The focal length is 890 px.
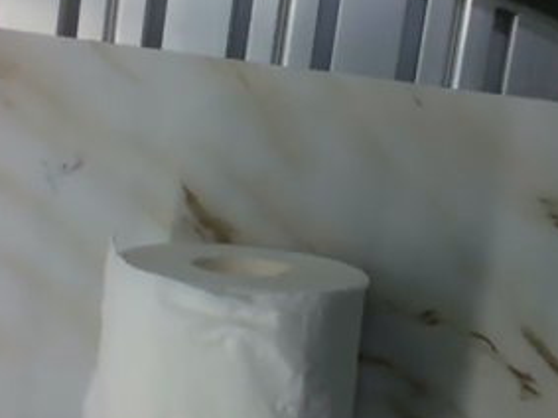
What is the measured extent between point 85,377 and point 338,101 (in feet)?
0.586

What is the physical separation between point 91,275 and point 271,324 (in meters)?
0.132

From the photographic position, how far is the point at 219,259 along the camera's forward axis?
1.277 ft

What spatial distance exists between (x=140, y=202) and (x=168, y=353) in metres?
0.109

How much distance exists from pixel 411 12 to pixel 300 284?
5.80 inches

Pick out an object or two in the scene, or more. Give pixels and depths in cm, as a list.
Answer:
- roll (229, 351): 32.5 cm

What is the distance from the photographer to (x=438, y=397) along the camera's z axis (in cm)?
42.4

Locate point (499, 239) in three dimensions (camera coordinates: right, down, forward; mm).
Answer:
(103, 14, 415)

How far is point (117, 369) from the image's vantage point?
0.350m

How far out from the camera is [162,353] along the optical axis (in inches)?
13.03

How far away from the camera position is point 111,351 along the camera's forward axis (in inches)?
14.05

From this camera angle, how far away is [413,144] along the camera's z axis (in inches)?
16.22

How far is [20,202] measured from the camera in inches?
16.59

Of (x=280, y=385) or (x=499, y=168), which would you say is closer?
(x=280, y=385)

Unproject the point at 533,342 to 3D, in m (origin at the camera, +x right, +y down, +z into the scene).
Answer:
(0.119, 0.062, 0.420)

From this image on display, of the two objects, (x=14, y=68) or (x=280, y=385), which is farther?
(x=14, y=68)

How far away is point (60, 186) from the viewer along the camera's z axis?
0.420 metres

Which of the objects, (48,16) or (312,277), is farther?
(48,16)
